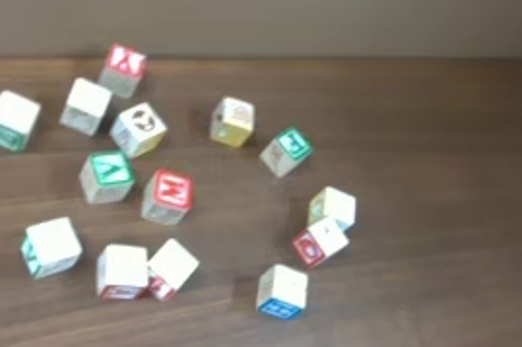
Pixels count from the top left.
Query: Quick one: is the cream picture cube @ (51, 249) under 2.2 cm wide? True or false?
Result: false
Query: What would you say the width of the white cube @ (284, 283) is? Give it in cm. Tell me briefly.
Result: 4.0 cm
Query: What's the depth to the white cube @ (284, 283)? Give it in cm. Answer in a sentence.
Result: I'd say 49.9 cm.
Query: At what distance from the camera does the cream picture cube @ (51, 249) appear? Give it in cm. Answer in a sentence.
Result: It's roughly 43.7 cm from the lens.
